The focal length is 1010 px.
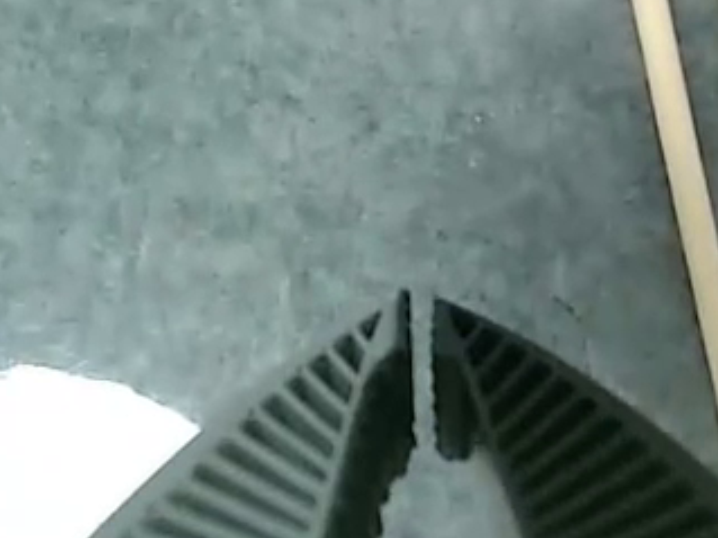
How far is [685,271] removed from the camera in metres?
0.169

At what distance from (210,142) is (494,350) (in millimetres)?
72

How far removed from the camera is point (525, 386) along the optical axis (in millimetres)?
112

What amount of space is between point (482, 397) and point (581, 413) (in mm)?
11

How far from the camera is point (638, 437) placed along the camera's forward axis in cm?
10.1

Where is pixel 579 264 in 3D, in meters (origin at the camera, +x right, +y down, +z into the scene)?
(0.037, -0.001, 0.170)

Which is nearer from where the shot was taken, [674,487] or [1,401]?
[674,487]

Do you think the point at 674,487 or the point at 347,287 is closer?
the point at 674,487

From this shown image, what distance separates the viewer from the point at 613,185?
0.168 m

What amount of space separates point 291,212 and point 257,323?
19 mm

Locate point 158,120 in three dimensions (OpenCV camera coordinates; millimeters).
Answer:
(-33, -25, 172)

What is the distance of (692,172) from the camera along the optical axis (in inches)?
6.47

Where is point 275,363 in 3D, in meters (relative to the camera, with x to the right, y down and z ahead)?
(-0.014, 0.016, 0.175)

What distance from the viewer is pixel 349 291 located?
0.173 m

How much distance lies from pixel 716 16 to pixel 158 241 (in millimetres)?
101

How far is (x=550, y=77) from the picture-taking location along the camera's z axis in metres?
0.167

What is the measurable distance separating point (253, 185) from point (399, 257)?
0.089 ft

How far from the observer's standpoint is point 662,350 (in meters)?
0.171

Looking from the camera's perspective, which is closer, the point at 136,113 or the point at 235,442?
the point at 235,442

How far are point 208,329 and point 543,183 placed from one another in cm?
6.1

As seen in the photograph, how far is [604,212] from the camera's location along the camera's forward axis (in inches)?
6.64
